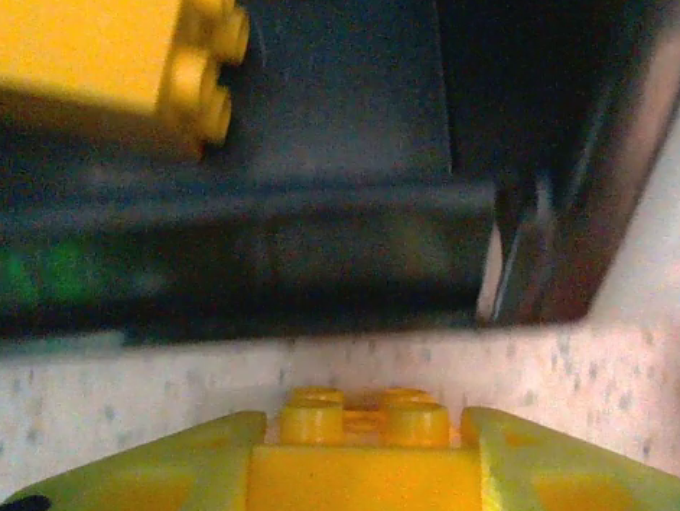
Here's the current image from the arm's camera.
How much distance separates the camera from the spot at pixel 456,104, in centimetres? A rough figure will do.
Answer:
10cm
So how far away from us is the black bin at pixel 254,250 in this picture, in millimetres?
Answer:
71mm
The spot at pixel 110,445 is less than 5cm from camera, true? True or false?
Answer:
false
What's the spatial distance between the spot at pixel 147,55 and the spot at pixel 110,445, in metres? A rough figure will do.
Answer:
0.07m
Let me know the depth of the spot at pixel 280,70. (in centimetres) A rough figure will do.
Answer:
11cm
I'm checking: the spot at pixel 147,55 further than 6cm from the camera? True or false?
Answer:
true
